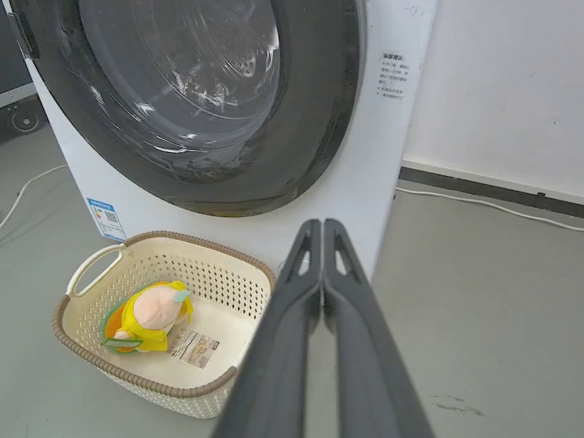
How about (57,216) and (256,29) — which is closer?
(256,29)

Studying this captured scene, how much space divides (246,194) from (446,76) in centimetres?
63.3

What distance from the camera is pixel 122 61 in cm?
51.5

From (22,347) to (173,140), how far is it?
473 millimetres

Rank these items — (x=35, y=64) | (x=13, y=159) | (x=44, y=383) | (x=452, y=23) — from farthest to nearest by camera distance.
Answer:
(x=13, y=159) → (x=452, y=23) → (x=44, y=383) → (x=35, y=64)

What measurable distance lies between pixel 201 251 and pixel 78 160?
11.51 inches

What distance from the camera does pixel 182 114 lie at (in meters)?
0.545

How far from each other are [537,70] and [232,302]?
2.743 feet

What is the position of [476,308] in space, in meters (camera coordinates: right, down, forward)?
(0.382, 0.184, 0.698)

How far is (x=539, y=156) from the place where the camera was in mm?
846

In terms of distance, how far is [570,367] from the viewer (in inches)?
23.32

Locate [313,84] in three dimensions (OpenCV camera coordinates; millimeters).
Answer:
(23, -143, 364)

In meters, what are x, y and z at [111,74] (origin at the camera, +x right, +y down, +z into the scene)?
(-0.268, -0.215, 0.521)

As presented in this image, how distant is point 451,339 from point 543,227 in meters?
0.482

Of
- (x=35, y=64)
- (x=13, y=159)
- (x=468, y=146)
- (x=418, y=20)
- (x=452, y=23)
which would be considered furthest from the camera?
(x=13, y=159)

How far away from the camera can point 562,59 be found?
2.302 ft

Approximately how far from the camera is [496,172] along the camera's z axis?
913 millimetres

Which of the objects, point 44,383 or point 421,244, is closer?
point 44,383

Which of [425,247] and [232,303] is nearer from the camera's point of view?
[232,303]

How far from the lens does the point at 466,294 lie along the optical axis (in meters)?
0.723

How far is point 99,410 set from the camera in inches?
22.00

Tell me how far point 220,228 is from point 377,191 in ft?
0.996

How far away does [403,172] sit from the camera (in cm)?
102.0
